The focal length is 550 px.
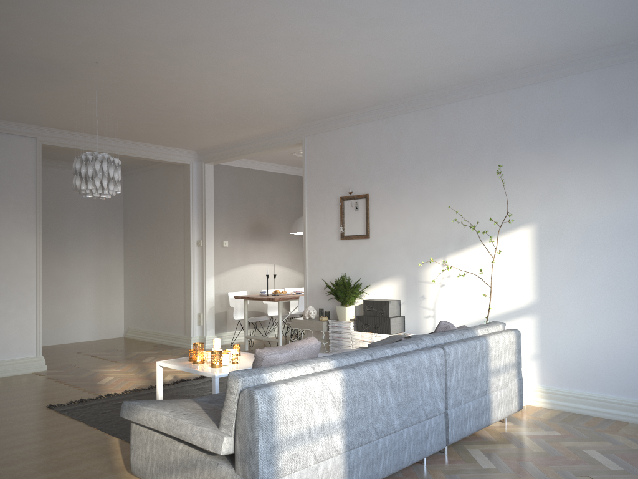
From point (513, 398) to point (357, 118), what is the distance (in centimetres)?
326

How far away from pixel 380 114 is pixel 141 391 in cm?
359

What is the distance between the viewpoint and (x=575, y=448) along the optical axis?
11.6ft

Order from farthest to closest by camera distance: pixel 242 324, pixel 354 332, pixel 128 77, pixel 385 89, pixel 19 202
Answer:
1. pixel 242 324
2. pixel 19 202
3. pixel 354 332
4. pixel 385 89
5. pixel 128 77

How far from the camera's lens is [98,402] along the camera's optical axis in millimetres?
4819

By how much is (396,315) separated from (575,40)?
283 cm

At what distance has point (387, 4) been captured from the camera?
11.1 ft

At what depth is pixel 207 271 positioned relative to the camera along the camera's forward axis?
7.83 metres

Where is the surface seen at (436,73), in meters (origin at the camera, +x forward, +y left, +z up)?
(4.68, -0.99, 1.47)

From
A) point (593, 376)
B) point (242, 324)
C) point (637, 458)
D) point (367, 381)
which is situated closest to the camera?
point (367, 381)

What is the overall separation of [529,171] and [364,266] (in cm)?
194

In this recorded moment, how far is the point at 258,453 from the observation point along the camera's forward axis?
2.25 metres

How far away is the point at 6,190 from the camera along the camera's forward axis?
6.11m

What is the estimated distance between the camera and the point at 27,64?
434cm

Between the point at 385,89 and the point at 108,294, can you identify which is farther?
the point at 108,294

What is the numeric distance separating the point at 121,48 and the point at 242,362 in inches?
96.2

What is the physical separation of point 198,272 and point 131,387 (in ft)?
8.77

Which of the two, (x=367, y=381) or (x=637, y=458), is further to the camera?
(x=637, y=458)

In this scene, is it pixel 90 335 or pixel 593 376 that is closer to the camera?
pixel 593 376

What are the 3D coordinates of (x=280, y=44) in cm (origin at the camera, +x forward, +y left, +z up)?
(400, 28, 147)

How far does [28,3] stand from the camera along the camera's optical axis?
10.9 feet

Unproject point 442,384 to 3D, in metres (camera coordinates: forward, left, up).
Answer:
(3.28, -0.73, -0.81)

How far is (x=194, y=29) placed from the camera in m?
3.73
